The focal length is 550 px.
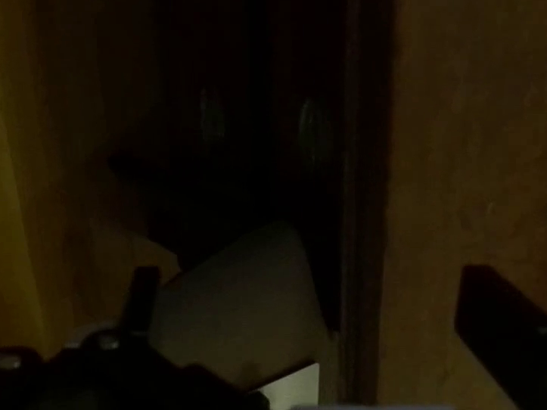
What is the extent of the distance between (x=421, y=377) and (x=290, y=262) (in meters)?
0.409

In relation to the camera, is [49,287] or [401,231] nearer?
[401,231]

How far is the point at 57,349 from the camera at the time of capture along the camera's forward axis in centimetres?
97.1

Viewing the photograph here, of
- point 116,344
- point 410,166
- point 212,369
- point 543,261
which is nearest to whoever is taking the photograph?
point 116,344

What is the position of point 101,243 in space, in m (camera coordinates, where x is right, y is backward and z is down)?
(-0.315, -0.988, 0.072)

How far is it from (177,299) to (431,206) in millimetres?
448

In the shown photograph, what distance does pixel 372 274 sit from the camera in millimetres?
192

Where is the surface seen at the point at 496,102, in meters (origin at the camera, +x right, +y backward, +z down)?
(0.078, -0.208, -0.036)

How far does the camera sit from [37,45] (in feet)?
2.775

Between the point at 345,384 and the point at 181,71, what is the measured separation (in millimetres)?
656

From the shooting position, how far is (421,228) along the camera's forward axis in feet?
0.647

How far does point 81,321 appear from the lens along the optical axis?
993 mm

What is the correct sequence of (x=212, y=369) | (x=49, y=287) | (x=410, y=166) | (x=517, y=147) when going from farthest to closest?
(x=49, y=287) > (x=212, y=369) > (x=517, y=147) > (x=410, y=166)

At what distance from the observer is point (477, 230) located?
21.9cm

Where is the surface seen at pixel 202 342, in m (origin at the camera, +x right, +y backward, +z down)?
(-0.077, -0.593, 0.149)

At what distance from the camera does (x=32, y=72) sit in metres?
0.848

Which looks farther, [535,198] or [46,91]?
[46,91]

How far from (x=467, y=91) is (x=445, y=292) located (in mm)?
74

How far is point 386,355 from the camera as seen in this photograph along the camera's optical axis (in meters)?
0.202

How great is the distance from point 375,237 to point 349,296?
25 mm

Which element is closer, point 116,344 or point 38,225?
point 116,344

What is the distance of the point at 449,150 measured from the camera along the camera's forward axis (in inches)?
7.71

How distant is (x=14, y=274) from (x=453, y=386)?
0.830 metres
